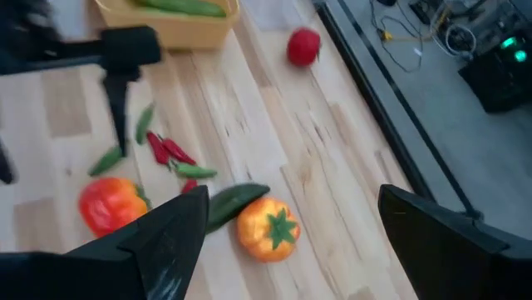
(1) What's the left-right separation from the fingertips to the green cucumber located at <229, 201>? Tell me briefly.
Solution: Roughly 0.066 m to the left.
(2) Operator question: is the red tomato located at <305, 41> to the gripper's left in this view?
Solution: no
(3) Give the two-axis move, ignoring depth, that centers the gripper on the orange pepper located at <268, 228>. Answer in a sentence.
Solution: Go 0.014 m to the left and 0.147 m down.
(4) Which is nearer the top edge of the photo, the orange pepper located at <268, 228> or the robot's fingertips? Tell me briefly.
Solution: The robot's fingertips are closer to the top edge than the orange pepper located at <268, 228>.
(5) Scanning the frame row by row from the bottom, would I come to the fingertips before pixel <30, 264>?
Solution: No.
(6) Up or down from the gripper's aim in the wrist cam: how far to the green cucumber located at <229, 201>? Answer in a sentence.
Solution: Offset is 0.133 m down.
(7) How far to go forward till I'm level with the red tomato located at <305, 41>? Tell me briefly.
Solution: 0.434 m along the approach axis.
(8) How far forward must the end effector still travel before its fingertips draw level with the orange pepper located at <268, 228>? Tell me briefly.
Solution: Something like 0.178 m.
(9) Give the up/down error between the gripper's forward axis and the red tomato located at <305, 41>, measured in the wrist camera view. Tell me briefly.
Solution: Roughly 0.072 m up.
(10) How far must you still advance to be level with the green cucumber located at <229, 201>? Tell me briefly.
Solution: Still 0.219 m.
